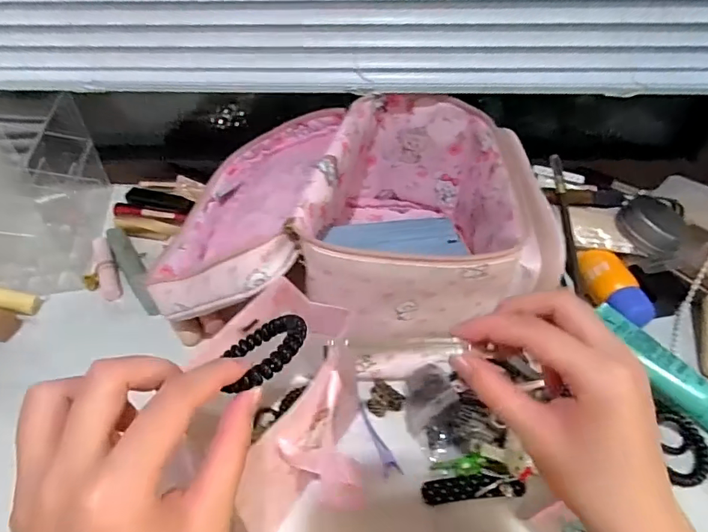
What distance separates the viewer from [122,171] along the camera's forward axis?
63.5 cm

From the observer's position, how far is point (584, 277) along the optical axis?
17.08 inches

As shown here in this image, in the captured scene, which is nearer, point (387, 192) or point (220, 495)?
point (220, 495)

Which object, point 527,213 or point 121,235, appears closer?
point 527,213

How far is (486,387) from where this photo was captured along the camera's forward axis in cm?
23.3

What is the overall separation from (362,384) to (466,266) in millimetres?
138

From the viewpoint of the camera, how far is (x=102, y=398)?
174mm

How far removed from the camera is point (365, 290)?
31.9 centimetres

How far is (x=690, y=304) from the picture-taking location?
0.435 m

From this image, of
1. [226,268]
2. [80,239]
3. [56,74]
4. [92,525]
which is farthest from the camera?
[80,239]

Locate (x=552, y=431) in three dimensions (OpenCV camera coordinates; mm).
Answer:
(91, 76, 220)

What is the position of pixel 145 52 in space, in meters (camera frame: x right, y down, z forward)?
(-0.207, -0.212, 0.474)

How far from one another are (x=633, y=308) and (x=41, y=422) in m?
0.422

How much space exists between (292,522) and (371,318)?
145mm

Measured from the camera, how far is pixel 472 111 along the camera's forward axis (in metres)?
0.455

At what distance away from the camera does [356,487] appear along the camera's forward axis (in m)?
0.311

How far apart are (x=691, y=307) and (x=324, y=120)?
0.391 metres

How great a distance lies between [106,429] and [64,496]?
23 millimetres

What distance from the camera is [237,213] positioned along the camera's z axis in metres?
0.419

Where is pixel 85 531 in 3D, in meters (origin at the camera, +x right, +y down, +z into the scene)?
(-0.087, 0.086, 0.155)

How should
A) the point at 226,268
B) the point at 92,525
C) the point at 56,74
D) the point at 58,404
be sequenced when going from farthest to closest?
the point at 56,74
the point at 226,268
the point at 58,404
the point at 92,525

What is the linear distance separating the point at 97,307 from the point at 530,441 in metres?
0.422
